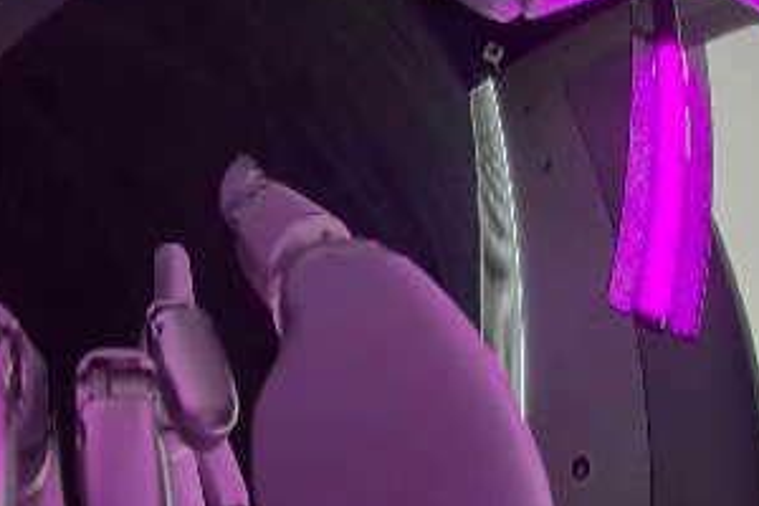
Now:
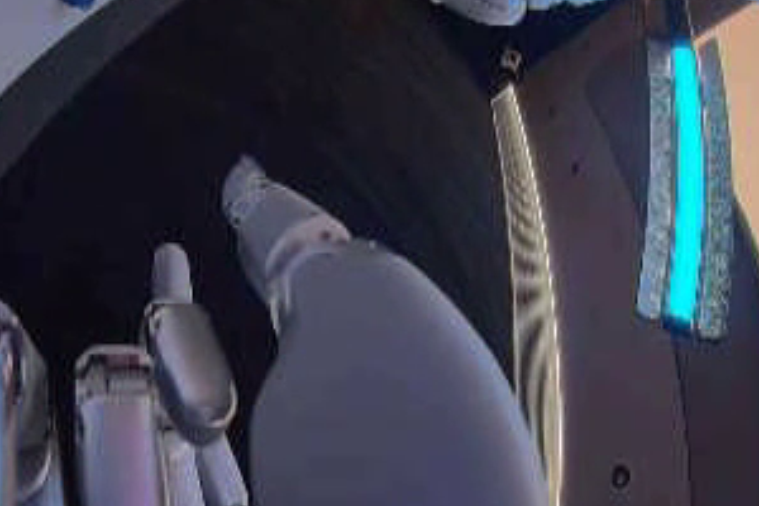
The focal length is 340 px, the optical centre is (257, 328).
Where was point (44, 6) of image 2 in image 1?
out of view
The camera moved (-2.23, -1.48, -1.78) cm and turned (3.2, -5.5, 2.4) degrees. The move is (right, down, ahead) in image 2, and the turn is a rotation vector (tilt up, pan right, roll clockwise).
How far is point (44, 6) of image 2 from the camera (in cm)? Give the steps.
In image 1: out of view, so can't triangulate
Depth by eye ≈ 16.2 cm
